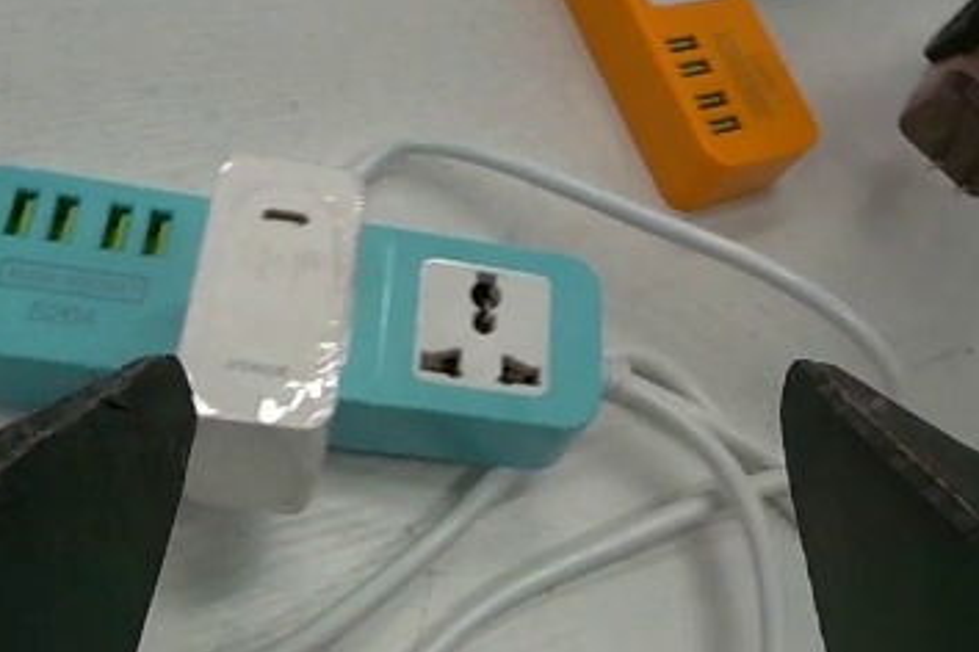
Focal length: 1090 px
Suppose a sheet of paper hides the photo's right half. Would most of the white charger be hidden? No.
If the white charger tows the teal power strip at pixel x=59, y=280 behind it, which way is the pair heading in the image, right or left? Right.
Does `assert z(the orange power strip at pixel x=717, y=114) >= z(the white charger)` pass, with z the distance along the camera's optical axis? Yes.
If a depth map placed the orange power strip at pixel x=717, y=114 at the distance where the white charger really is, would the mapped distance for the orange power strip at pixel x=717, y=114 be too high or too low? Too low.
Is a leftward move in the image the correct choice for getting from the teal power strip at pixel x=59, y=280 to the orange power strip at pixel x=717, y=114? No.
